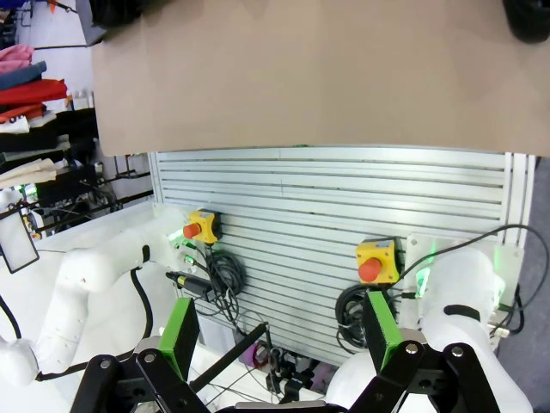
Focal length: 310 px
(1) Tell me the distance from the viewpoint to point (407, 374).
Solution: 88 mm
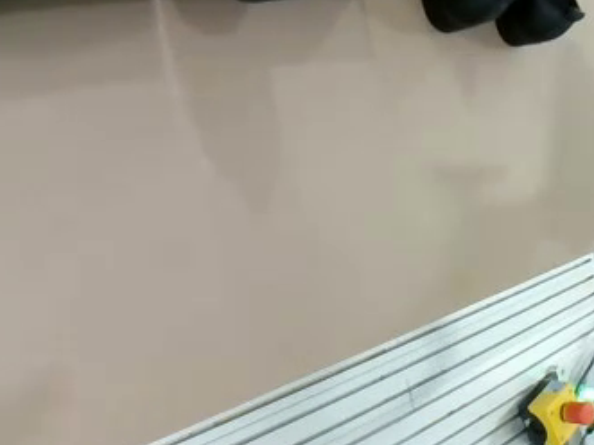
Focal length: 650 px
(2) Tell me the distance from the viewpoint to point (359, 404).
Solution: 761 mm
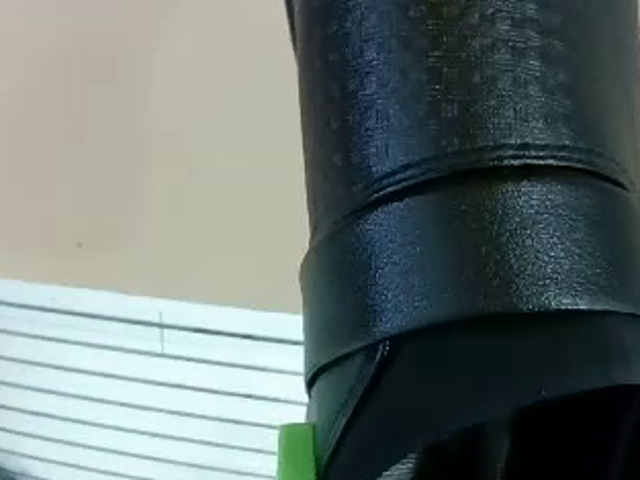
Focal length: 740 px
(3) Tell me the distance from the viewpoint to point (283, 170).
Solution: 379 mm
